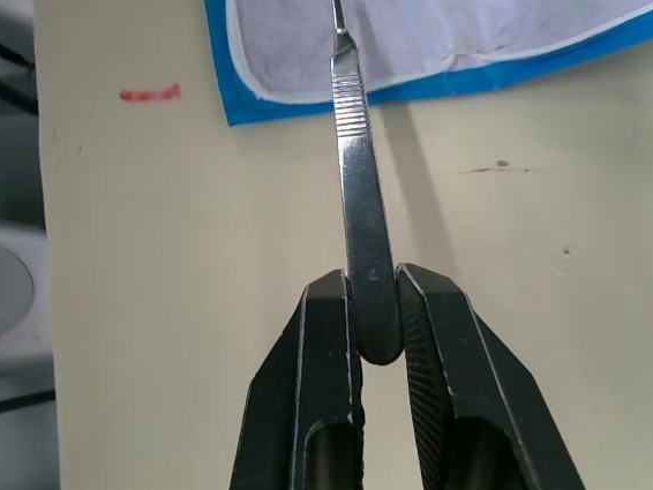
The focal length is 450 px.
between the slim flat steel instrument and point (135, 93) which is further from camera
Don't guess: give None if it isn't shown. point (135, 93)
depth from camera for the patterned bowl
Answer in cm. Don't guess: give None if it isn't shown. None
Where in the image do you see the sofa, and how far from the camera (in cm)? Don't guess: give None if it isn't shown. None
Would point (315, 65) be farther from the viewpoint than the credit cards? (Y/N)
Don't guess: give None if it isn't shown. None
